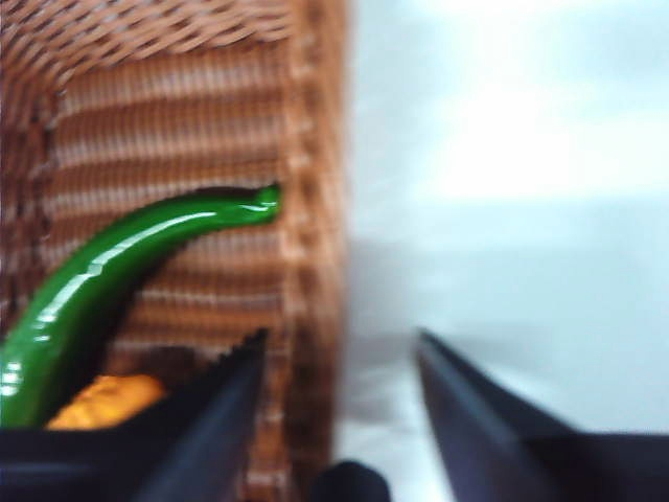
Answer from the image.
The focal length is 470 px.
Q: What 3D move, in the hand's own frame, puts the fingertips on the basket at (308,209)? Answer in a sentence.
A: The TCP reaches the basket at (308,209) after a tool-frame translation of 10 millimeters left, 37 millimeters up and 15 millimeters forward.
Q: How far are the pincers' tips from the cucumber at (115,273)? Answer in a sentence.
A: The Euclidean distance from the gripper fingertips to the cucumber at (115,273) is 98 millimeters.
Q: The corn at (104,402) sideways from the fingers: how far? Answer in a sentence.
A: The off-center distance of the corn at (104,402) from the gripper centerline is 81 millimeters left.
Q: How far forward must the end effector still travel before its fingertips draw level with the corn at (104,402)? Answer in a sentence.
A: The fingertips would draw level with the corn at (104,402) after a forward move of 26 millimeters.
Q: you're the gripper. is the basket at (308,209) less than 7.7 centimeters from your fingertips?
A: Yes
